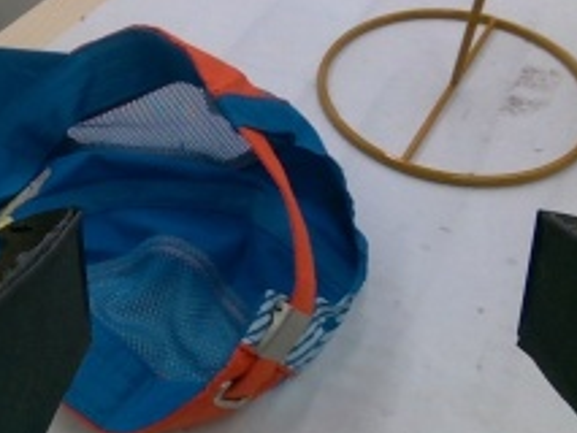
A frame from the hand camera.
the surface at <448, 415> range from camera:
229 millimetres
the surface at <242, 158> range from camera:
269 millimetres
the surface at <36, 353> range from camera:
78 millimetres
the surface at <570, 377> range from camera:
94 millimetres
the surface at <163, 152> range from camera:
274 millimetres
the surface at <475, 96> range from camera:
352 millimetres
